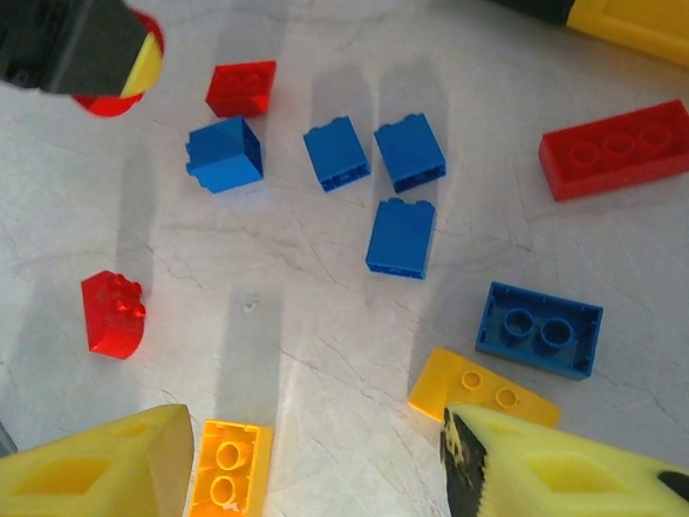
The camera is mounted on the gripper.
Which edge of the yellow brick at <226, 473>, right or left as the camera sees it, should a person grab to hold it at the end nearest the gripper? Answer: right
Which way should the camera pan to bring the blue plate at <539, 330> to the centre of the view, right or left? Answer: right
